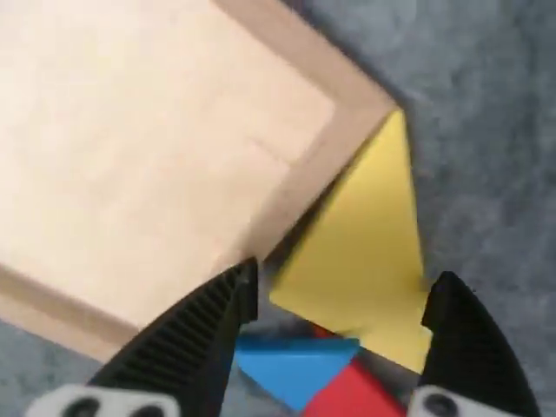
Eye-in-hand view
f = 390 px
Question: Camera-to-spot at (334, 246) range (metres)? Number only.
Answer: 0.11

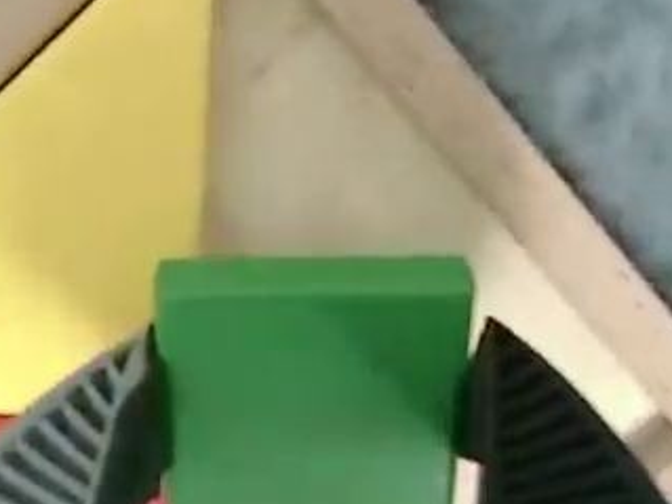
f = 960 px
Question: Camera-to-square wooden tray @ (491, 154) range (metres)? Number only.
Answer: 0.12

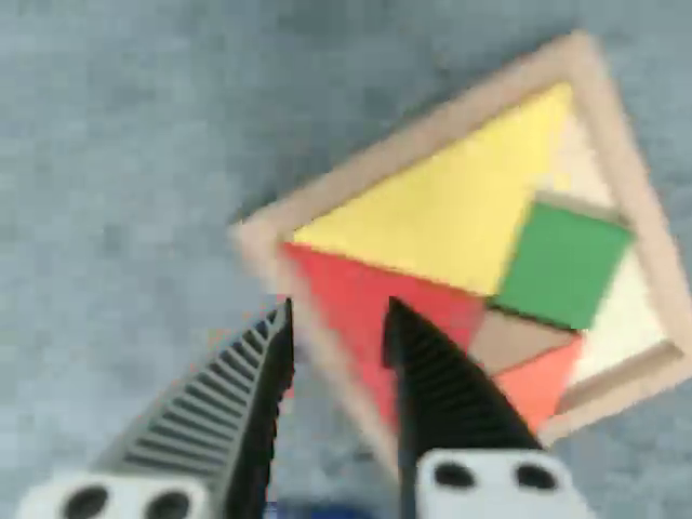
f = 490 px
Question: Camera-to-square wooden tray @ (411, 134) range (metres)? Number only.
Answer: 0.14

